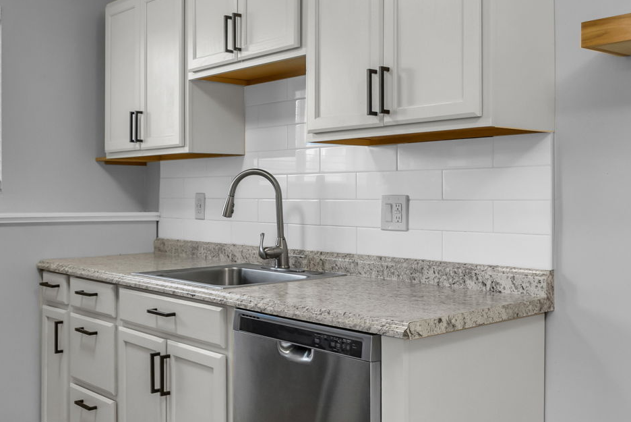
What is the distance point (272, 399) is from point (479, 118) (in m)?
0.99

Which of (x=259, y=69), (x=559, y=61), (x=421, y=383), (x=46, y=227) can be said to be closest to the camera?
(x=421, y=383)

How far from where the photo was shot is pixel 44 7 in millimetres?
3664

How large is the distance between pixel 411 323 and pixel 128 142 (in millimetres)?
2136

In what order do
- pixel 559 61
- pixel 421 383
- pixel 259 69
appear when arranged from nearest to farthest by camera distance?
pixel 421 383 < pixel 559 61 < pixel 259 69

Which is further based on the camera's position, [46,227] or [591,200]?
[46,227]

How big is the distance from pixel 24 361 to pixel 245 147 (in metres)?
1.46

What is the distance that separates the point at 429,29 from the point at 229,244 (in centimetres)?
163

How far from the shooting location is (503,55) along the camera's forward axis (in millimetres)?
2090

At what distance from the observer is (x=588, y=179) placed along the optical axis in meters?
2.18

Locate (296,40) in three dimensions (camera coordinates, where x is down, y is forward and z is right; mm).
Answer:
(-604, 2650, -68)

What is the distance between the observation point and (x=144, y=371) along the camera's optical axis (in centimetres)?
280

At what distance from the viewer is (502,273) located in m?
2.36

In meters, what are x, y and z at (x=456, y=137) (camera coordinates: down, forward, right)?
(-0.24, 2.48, 0.46)

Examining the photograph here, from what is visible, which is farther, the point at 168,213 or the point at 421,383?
the point at 168,213

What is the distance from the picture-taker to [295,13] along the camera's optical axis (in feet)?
8.70

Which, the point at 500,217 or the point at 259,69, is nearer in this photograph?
the point at 500,217

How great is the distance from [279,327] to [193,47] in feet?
4.84

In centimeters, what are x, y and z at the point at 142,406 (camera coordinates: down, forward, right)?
(73, 282, -65)

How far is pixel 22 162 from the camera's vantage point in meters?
3.57

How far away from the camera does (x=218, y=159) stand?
140 inches

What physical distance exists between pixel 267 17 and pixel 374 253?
0.96 metres

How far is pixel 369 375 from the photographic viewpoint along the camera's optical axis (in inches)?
74.8
